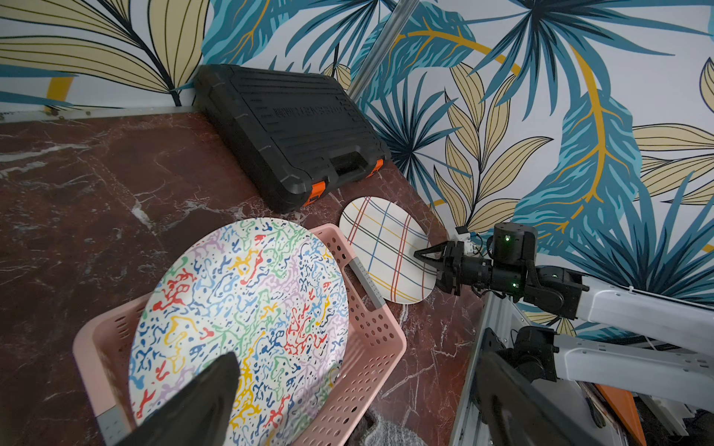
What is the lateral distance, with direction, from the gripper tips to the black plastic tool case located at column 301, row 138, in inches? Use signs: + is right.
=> -4.1
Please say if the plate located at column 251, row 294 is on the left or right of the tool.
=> left
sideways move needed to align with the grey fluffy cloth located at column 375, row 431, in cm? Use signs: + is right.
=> 2.5
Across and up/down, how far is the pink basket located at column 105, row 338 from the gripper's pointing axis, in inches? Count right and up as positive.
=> [-8.6, -3.7]
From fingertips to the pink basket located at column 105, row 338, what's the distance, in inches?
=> 9.9
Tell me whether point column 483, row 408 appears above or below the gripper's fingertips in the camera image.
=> below
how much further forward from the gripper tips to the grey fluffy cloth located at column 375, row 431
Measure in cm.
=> 11.3
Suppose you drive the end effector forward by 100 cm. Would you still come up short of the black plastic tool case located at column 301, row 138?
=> no
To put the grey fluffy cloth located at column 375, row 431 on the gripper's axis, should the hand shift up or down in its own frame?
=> down
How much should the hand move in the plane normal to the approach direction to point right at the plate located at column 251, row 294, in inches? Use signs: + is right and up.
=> [-4.8, -4.5]
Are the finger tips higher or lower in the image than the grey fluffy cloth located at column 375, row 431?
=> higher
